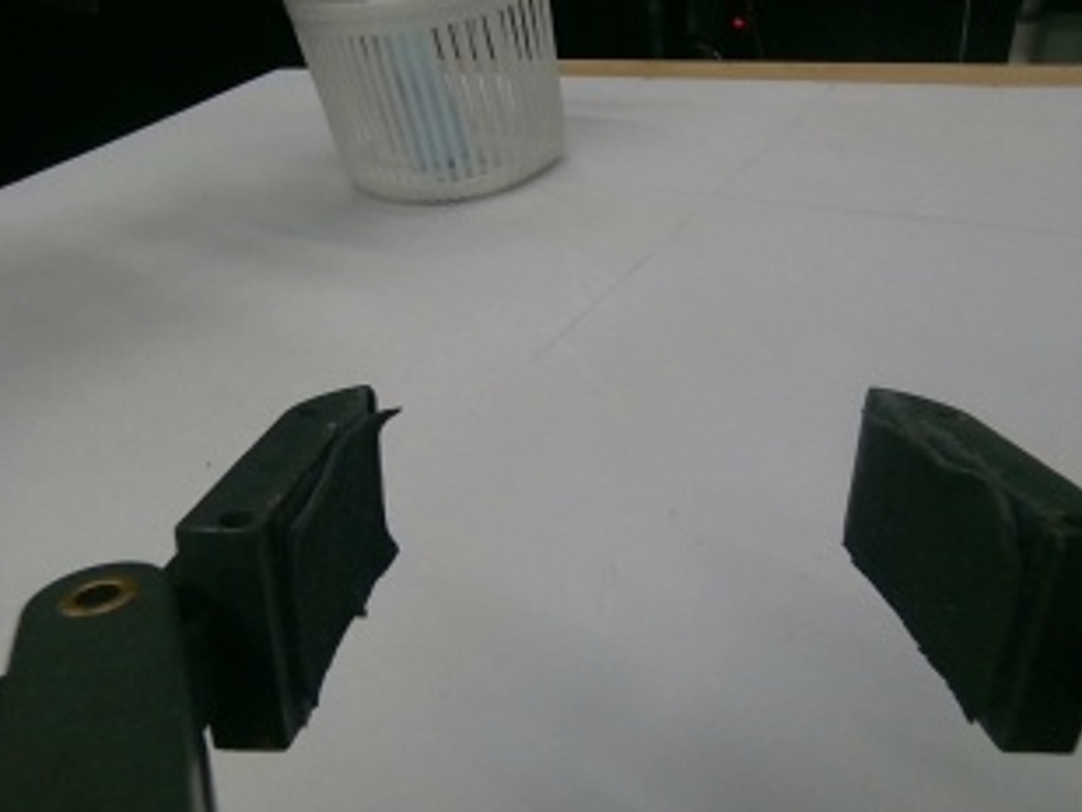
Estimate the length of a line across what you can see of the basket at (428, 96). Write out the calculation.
Real span ≈ 11.9 cm
Edges: (320, 101), (562, 101)
Apparent span = 562 - 320 = 242 px
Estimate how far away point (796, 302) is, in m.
0.257
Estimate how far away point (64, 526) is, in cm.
23.3
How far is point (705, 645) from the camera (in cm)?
16.5
